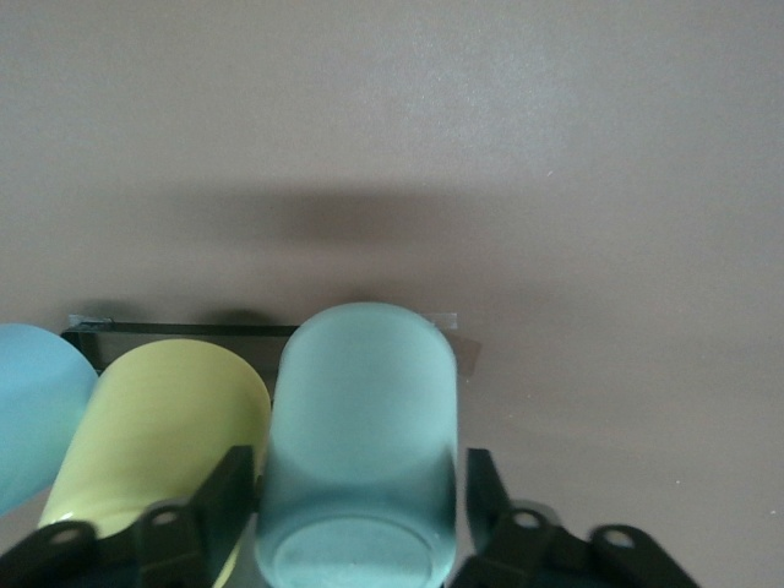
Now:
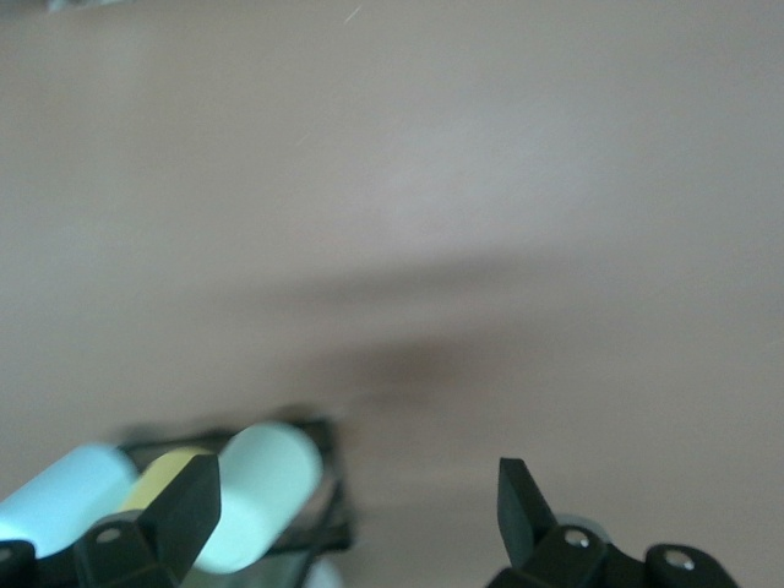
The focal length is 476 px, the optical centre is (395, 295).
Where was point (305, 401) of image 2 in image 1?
[410, 289]
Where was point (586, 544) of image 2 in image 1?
on the gripper
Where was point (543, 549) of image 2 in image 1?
on the gripper
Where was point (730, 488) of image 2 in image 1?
out of view
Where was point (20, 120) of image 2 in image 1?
out of view
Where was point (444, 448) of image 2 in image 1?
[607, 391]
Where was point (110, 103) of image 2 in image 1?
out of view
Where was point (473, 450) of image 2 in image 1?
[649, 398]
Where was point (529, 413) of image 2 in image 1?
[751, 356]
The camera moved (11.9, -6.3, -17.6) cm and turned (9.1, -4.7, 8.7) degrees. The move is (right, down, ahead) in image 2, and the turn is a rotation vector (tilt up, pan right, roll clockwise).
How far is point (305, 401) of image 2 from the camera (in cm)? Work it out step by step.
Same point in image 1: (410, 289)
Lens distortion: small
With the camera's turn undone = (410, 289) rotated by (-9.1, 4.7, -8.7) degrees = (454, 360)
Disparity in x = 454 − 305 = 149 px
Pixels from centre = 454 − 395 = 59 px
Depth = (focal length × move right − pixels from centre × move ahead) ÷ disparity = (476 × 11.9 − 59 × (-17.6)) ÷ 149 = (5664.4 − (-1038.4)) ÷ 149 = 6702.8 ÷ 149 = 45.0 cm
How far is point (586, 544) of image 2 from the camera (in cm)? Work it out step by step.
Same point in image 1: it moves with the camera, so can't triangulate
Estimated depth ≈ 10.1 cm
